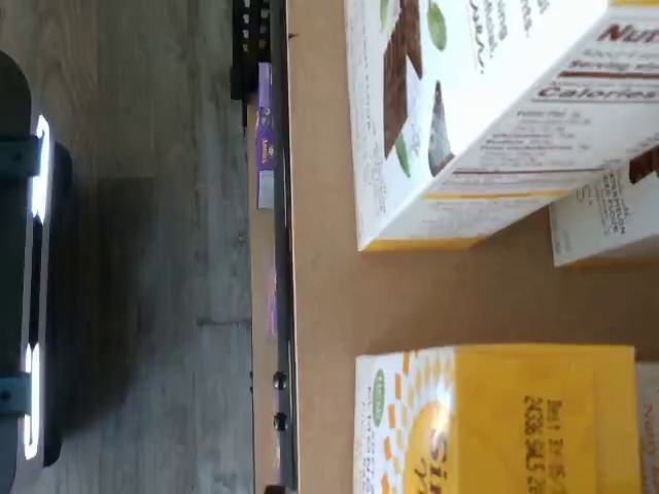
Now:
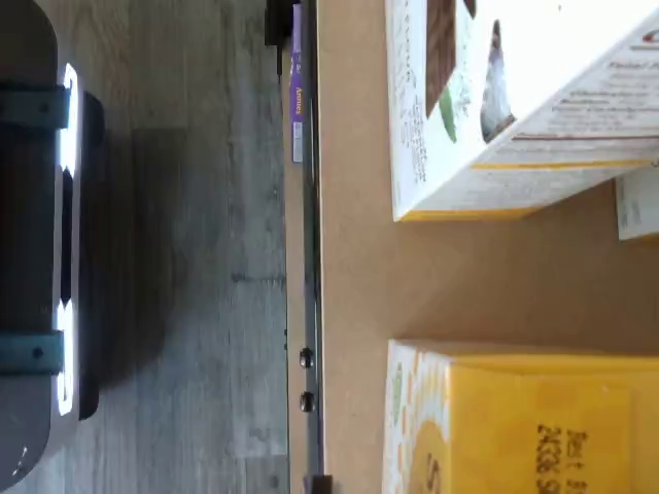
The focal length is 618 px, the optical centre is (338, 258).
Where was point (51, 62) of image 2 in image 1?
[27, 113]
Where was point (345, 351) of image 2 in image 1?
[317, 368]
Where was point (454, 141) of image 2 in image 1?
[408, 177]
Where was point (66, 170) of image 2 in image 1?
[37, 216]
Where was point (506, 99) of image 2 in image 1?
[446, 141]
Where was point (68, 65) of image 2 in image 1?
[41, 116]
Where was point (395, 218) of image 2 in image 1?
[360, 248]
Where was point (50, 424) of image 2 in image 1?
[16, 468]
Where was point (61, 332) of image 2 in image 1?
[28, 375]
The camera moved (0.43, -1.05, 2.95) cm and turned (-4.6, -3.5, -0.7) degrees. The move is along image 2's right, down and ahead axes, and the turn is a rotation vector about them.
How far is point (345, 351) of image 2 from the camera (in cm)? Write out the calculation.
In image 1: (317, 368)
Lens distortion: small
Corrected for the turn = (317, 368) rotated by (4.6, 3.5, 0.7) degrees = (354, 317)
Shift in y = 317 − 351 = -34 px
Pixels from centre = 317 − 258 = 59 px
Depth = (focal length × move down − pixels from centre × move ahead) / shift = (618 × (-1.05) − 59 × 2.95) / (-34) = (-648.9 − 174.05) / (-34) = -822.95 / (-34) = 24.2 cm
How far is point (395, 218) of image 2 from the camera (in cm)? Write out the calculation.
In image 1: (360, 248)
Lens distortion: small
Corrected for the turn = (360, 248) rotated by (4.6, 3.5, 0.7) degrees = (399, 199)
Shift in y = 199 − 218 = -19 px
Pixels from centre = 199 − 258 = -59 px
Depth = (focal length × move down − pixels from centre × move ahead) / shift = (618 × (-1.05) − (-59) × 2.95) / (-19) = (-648.9 − (-174.05)) / (-19) = -474.85 / (-19) = 25.0 cm
